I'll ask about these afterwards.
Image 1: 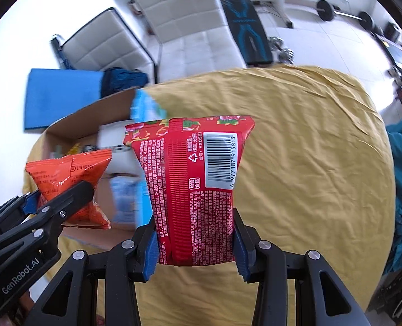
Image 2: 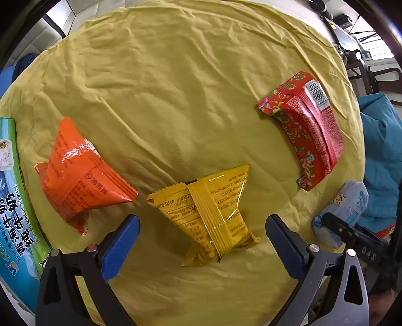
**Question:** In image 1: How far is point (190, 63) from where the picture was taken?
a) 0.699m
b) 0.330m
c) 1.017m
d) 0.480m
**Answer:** a

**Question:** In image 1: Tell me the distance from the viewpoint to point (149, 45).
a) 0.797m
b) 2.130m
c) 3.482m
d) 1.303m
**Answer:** a

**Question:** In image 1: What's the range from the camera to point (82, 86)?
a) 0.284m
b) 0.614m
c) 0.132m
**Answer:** b

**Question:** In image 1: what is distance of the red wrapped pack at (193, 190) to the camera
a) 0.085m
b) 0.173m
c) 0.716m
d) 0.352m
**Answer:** a

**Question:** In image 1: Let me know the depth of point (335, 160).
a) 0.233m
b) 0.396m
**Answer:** a

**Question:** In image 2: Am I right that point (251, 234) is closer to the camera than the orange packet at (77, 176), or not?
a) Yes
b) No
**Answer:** b

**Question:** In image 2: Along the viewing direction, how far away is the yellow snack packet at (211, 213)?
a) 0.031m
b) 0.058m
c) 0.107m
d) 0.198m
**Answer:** c

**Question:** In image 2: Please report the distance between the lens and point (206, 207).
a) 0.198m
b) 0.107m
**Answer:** b

